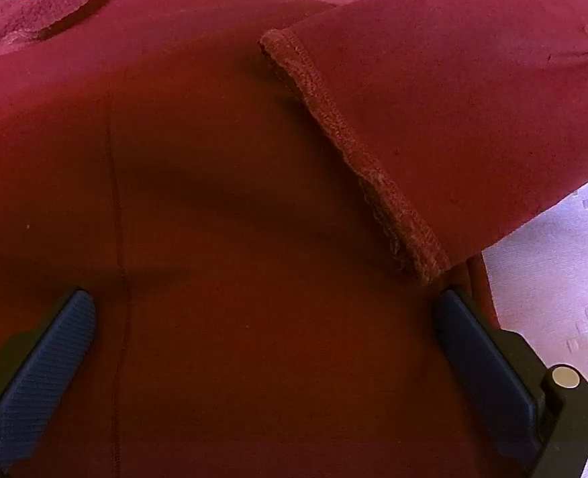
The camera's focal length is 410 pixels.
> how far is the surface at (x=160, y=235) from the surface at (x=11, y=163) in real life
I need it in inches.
~2.5 inches.
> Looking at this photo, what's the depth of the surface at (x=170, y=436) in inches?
~3.5 inches.
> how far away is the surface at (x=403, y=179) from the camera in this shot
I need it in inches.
~4.3 inches.
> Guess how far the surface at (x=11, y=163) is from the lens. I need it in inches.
~4.6 inches.
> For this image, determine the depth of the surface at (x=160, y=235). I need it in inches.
~4.5 inches.
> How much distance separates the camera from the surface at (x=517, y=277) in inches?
~4.6 inches.
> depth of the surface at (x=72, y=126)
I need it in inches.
~4.9 inches.
